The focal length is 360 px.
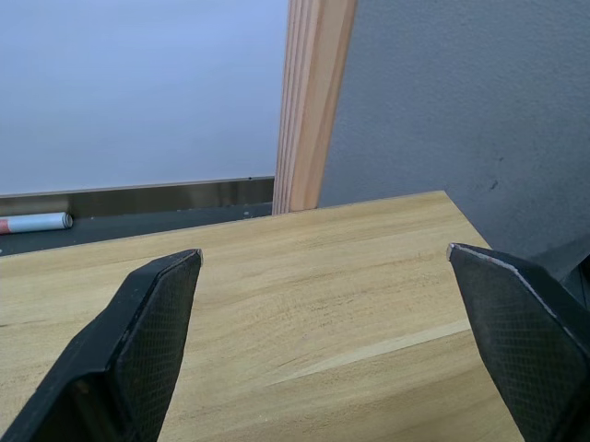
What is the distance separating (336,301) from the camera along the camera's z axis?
20.5 centimetres

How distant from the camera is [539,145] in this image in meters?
0.567

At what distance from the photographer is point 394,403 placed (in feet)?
0.566

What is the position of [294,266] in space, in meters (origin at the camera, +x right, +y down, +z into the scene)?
(0.000, 0.030, 0.221)

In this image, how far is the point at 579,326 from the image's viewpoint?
0.063 meters

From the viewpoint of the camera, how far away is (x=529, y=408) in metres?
0.072

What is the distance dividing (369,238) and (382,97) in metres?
0.243

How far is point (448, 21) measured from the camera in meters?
0.370

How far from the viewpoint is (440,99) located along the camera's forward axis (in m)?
0.448

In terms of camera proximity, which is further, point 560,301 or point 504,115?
point 504,115

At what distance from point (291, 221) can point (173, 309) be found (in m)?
0.168

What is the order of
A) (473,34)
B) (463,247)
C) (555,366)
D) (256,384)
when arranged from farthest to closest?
(473,34) → (256,384) → (463,247) → (555,366)

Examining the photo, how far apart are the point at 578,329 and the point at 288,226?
190 mm

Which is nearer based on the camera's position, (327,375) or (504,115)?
(327,375)

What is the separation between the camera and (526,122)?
1.713 feet

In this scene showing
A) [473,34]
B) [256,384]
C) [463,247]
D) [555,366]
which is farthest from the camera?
[473,34]

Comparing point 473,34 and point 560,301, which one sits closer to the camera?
point 560,301

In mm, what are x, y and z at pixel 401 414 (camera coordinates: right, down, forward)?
(51, 94, 169)

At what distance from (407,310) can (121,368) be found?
0.171m

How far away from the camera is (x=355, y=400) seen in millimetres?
172

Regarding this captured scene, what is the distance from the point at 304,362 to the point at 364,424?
3.9cm

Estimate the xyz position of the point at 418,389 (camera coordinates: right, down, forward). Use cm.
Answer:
(6.1, 8.5, 17.7)

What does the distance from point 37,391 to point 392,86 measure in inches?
16.73
